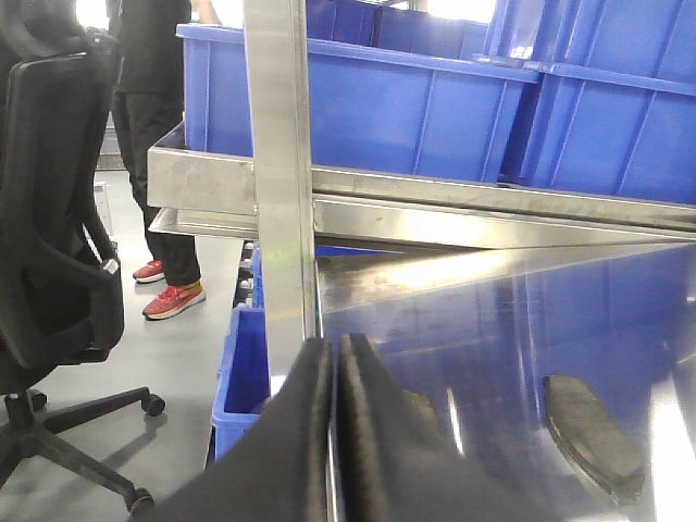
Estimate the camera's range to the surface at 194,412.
Maybe 152.2 centimetres.
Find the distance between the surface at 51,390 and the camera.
Somewhere near 162.4 centimetres.
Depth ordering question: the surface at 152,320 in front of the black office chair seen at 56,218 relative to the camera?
No
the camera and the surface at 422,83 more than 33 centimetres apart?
Yes
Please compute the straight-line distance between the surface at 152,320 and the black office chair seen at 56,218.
Just about 104.6 centimetres.
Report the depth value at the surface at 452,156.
Somewhere near 75.6 centimetres.
